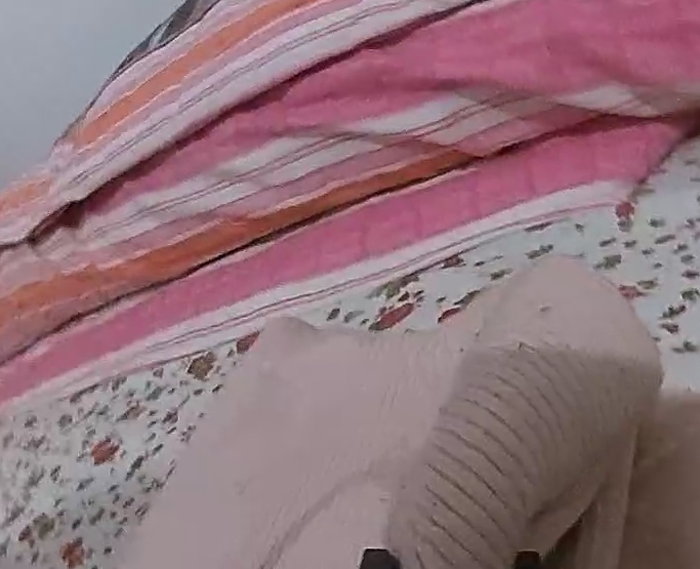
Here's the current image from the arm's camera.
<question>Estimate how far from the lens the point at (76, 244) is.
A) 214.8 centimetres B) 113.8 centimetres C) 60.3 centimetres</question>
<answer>C)</answer>
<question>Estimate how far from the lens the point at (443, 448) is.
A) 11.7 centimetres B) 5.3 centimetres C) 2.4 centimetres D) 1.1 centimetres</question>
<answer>A)</answer>
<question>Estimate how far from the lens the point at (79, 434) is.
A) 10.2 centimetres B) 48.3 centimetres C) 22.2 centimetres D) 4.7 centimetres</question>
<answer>B)</answer>
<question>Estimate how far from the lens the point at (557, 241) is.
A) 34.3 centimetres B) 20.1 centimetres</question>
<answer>A)</answer>
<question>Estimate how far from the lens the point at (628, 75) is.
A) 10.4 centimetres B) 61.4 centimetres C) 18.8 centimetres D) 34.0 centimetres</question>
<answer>D)</answer>
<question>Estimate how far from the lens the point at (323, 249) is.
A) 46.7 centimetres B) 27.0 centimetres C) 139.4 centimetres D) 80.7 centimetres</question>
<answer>A)</answer>
